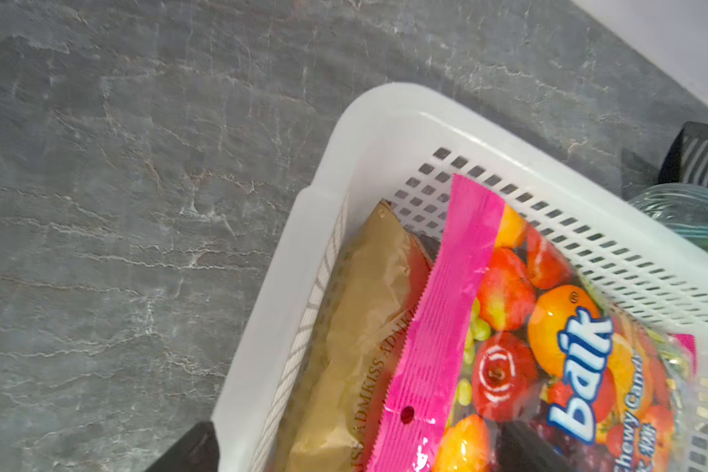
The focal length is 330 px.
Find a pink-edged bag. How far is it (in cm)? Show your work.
Position in the image: (439, 345)
Edges: (399, 359), (459, 376)
Size in the image = √((459 - 399)² + (376 - 359)²) = 62 px
Actual size ≈ 3.1 cm
Distance = focal length × actual size / size in the image = 330 × 3.1 / 62 = 16.5 cm
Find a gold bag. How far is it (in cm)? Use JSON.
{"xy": [353, 329], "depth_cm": 18.1}
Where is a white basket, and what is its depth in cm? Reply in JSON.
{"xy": [388, 115], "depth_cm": 13.9}
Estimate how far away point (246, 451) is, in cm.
11.4
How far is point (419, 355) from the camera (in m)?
0.154
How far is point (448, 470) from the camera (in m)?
0.156
